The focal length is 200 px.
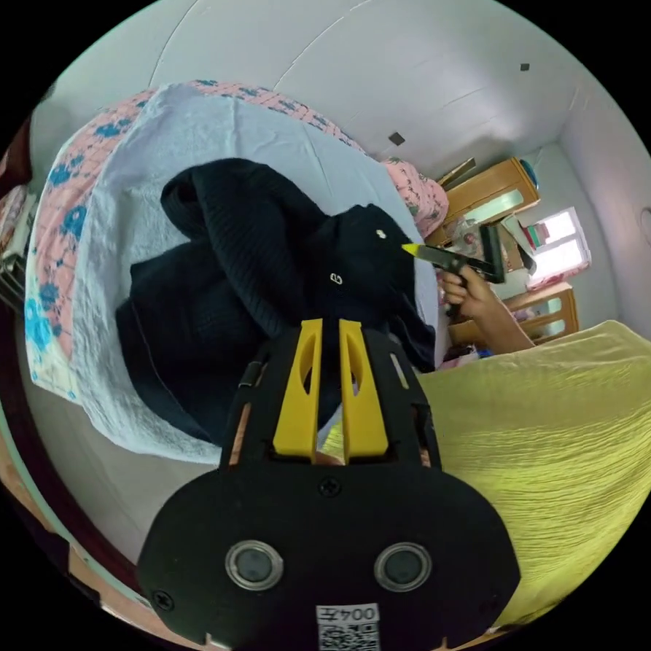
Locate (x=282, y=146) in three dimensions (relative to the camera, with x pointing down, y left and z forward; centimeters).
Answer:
(-53.8, 13.2, 47.3)

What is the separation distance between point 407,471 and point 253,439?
0.165ft

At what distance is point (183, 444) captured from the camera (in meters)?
0.203

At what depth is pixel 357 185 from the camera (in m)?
0.659

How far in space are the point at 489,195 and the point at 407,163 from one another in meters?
1.468

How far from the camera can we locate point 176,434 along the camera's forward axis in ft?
0.662

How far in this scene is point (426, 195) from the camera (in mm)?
1513

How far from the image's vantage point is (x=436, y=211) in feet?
5.782

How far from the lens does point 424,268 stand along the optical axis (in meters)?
0.800

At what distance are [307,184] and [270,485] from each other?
610 millimetres

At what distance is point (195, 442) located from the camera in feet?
0.700

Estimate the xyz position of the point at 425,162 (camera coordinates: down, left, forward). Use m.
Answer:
(-1.707, -1.034, 1.583)

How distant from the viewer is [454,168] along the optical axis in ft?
5.788

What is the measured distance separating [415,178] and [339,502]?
2028mm

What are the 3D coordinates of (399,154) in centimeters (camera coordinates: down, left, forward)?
(-153.6, -65.2, 138.6)

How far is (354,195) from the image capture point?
0.620m
